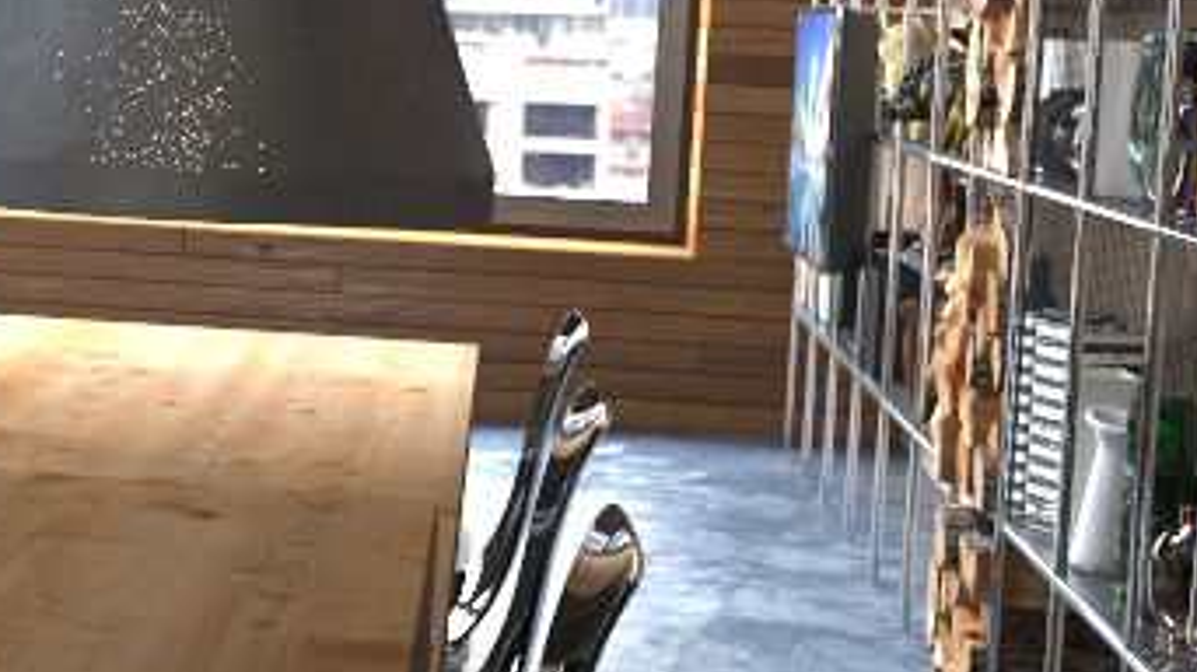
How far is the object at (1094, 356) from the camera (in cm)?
532.2
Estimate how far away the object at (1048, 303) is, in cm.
533.2
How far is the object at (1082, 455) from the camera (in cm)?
496.8
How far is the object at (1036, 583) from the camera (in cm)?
534.5
